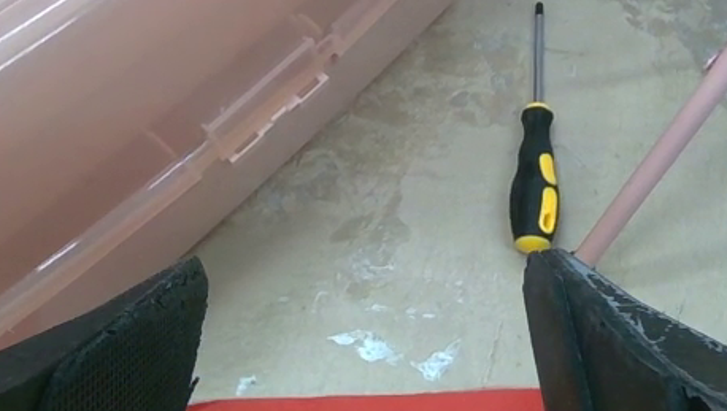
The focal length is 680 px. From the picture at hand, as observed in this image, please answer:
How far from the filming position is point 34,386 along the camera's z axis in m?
0.084

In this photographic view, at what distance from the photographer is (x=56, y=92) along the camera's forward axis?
0.267m

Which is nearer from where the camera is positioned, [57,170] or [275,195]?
[57,170]

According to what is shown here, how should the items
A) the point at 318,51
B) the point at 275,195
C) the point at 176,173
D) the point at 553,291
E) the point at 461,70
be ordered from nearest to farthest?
the point at 553,291
the point at 176,173
the point at 318,51
the point at 275,195
the point at 461,70

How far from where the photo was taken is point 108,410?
100 millimetres

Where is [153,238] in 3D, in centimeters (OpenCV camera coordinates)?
(-10.7, 1.6, 36.0)

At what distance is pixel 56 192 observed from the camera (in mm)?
303

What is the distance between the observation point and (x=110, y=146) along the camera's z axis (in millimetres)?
311

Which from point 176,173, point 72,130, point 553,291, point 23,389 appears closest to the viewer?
point 23,389

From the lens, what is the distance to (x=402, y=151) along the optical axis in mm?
449

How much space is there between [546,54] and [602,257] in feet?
0.508

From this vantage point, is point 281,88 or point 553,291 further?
point 281,88

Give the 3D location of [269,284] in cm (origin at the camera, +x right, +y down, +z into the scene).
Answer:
(-5.5, 4.6, 41.6)

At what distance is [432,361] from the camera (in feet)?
1.290

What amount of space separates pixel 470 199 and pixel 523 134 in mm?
55

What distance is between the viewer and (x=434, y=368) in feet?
1.282

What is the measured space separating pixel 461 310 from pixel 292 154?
0.144 m

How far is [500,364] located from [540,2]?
0.267m

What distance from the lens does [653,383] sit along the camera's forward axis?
0.083 m

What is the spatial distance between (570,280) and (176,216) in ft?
0.898

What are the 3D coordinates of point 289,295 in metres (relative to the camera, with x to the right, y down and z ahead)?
(-0.043, 0.052, 0.413)

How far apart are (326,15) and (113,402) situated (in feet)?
0.926

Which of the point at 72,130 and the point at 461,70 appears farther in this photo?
the point at 461,70
